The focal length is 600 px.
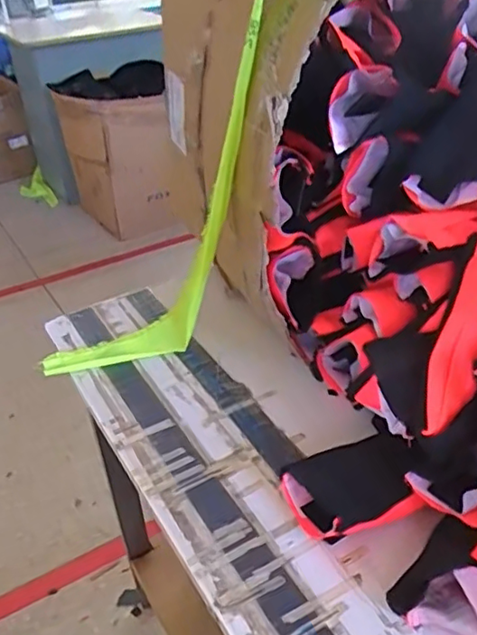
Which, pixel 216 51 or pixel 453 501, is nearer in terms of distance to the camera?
pixel 453 501

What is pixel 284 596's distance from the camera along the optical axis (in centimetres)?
52.0

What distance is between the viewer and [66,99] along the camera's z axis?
242.8 cm

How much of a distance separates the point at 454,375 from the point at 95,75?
253.0 centimetres

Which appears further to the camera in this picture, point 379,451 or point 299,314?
point 299,314

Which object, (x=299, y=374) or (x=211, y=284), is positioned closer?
(x=299, y=374)

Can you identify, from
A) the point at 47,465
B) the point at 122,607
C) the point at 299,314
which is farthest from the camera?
the point at 47,465

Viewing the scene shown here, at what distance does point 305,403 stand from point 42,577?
0.956 m

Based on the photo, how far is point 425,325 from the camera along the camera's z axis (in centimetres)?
60.9

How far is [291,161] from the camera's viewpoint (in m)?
0.625

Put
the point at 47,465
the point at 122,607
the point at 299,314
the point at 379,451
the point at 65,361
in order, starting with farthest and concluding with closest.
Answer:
the point at 47,465
the point at 122,607
the point at 65,361
the point at 299,314
the point at 379,451

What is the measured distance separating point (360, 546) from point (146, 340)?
411 millimetres

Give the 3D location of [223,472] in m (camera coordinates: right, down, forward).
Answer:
(-0.016, 0.169, 0.646)

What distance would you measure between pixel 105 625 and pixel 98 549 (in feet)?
0.597

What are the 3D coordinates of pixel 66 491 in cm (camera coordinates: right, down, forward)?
(-44.7, 45.4, 155.5)

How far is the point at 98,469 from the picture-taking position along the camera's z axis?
1599 millimetres

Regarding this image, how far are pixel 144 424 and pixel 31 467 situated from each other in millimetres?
1022

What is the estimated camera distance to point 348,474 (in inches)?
23.24

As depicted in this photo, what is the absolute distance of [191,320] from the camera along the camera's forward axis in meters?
0.799

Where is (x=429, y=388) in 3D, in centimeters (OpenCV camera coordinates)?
(17.2, 6.4, 53.2)

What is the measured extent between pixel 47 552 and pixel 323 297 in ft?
3.447

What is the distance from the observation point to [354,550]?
1.807 feet

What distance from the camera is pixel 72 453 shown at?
165.8 centimetres
